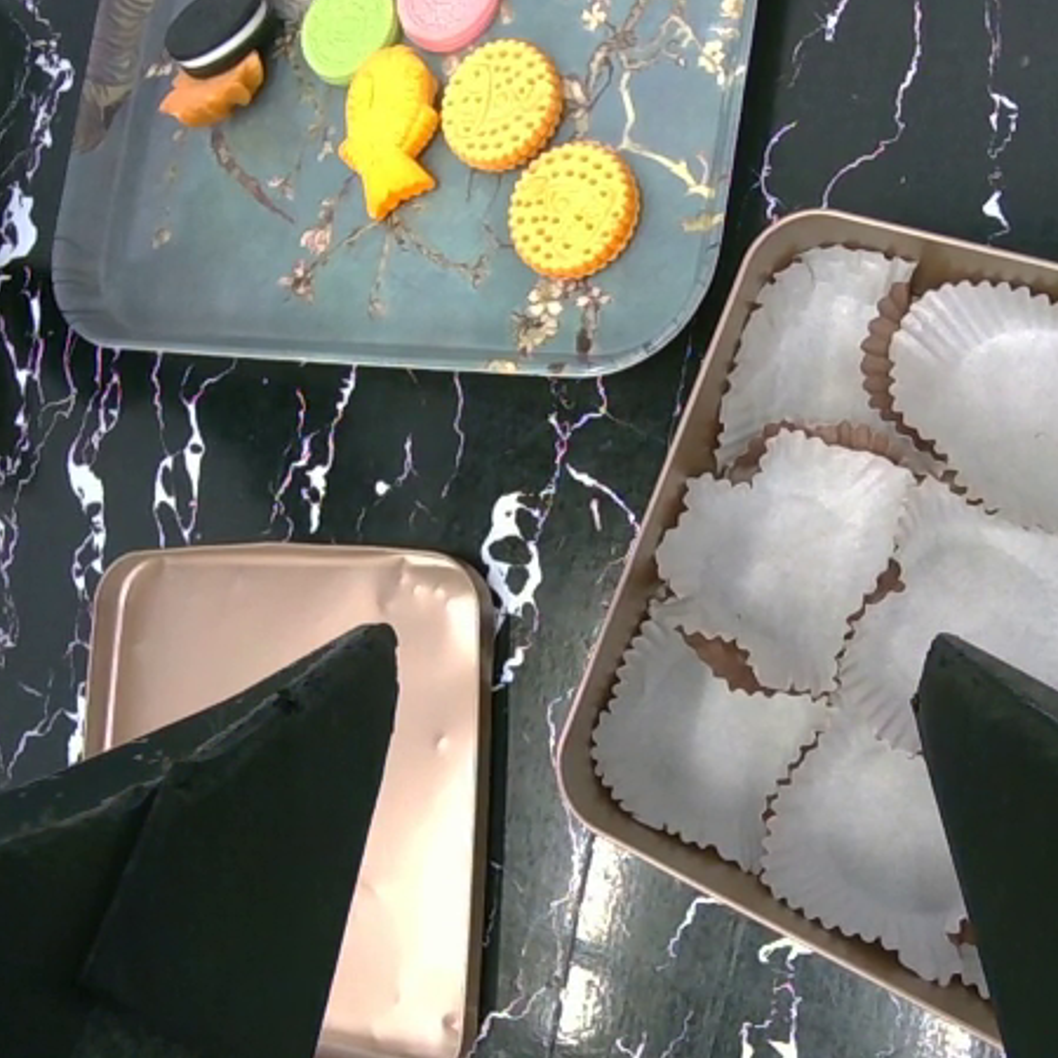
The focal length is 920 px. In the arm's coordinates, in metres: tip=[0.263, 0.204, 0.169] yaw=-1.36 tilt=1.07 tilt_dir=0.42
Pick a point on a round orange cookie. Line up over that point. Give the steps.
Round orange cookie: pixel (572, 215)
Spot straight below the gripper: (808, 666)
Gap right in the picture ≈ -0.078 m
Gap up in the picture ≈ 0.156 m
Picture right, in the arm's axes = (cos(yaw), sin(yaw)) = (cos(-1.36), sin(-1.36)) = (0.209, -0.978)
Picture up, in the arm's axes = (-sin(yaw), cos(yaw)) = (0.978, 0.209)
Move = gap right * picture right + gap up * picture up = -0.078 * (0.209, -0.978) + 0.156 * (0.978, 0.209) = (0.136, 0.109) m
Target = tip + move = (0.263, 0.204) + (0.136, 0.109) = (0.399, 0.313) m
Distance to move = sqrt(0.136^2 + 0.109^2) = 0.174 m
Lined up before moving (within 0.02 m)? 0.174 >= 0.02, so no
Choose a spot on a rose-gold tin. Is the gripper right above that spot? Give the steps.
Rose-gold tin: pixel (196, 621)
Spot straight below the gripper: (808, 666)
Gap right in the picture ≈ -0.256 m
Gap up in the picture ≈ 0.021 m
Picture right, in the arm's axes = (cos(yaw), sin(yaw)) = (cos(-1.36), sin(-1.36)) = (0.209, -0.978)
Picture up, in the arm's axes = (-sin(yaw), cos(yaw)) = (0.978, 0.209)
Move = gap right * picture right + gap up * picture up = -0.256 * (0.209, -0.978) + 0.021 * (0.978, 0.209) = (-0.033, 0.255) m
Target = tip + move = (0.263, 0.204) + (-0.033, 0.255) = (0.230, 0.459) m
Distance to move = sqrt((-0.033)^2 + 0.255^2) = 0.257 m
Lined up (within 0.02 m)? 0.257 >= 0.02, so no
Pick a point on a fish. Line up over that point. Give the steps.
Fish: pixel (391, 102)
Spot straight below the gripper: (808, 666)
Gap right in the picture ≈ -0.148 m
Gap up in the picture ≈ 0.211 m
Picture right, in the arm's axes = (cos(yaw), sin(yaw)) = (cos(-1.36), sin(-1.36)) = (0.209, -0.978)
Picture up, in the arm's axes = (-sin(yaw), cos(yaw)) = (0.978, 0.209)
Move = gap right * picture right + gap up * picture up = -0.148 * (0.209, -0.978) + 0.211 * (0.978, 0.209) = (0.175, 0.189) m
Target = tip + move = (0.263, 0.204) + (0.175, 0.189) = (0.438, 0.393) m
Distance to move = sqrt(0.175^2 + 0.189^2) = 0.258 m
Lined up before moving (within 0.02 m)? 0.258 >= 0.02, so no
